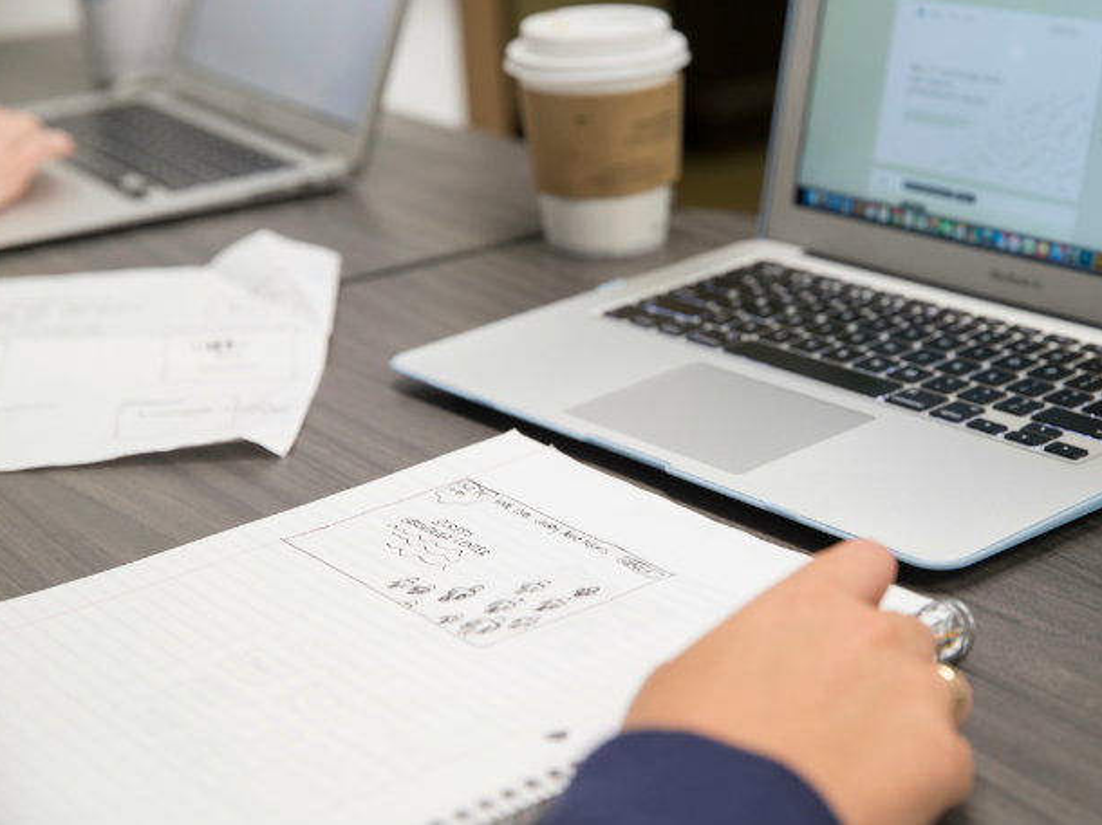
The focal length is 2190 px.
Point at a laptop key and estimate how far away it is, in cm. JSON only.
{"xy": [815, 369], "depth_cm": 92.2}
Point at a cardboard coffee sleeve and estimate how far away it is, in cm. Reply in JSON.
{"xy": [604, 139], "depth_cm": 110.5}
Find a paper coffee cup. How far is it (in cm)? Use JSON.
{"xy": [602, 123], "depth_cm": 110.1}
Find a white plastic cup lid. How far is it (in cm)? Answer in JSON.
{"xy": [595, 46], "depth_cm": 108.3}
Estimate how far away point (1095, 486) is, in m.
0.823
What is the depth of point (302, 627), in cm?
76.4
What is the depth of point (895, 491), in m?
0.826
